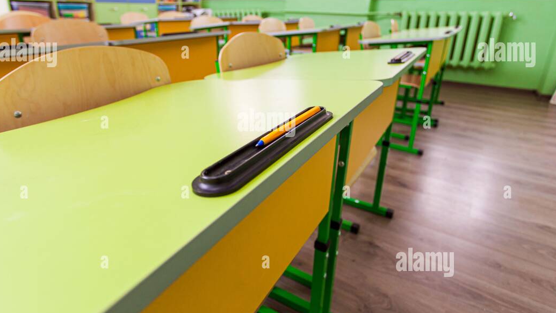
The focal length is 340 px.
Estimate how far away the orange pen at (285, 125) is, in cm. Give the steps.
Edge pixels: (256, 146), (319, 106)
True size across the view: about 12.1 cm
Apparent size = sqrt((319 - 256)^2 + (146 - 106)^2) = 75 px
Distance = focal length * true size / apparent size = 340 * 12.1 / 75 = 54.9 cm
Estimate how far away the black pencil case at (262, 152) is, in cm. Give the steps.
Edge pixels: (196, 194), (332, 113)
True size across the view: about 20.1 cm
Apparent size = sqrt((332 - 196)^2 + (194 - 113)^2) = 158 px
Distance = focal length * true size / apparent size = 340 * 20.1 / 158 = 43.3 cm
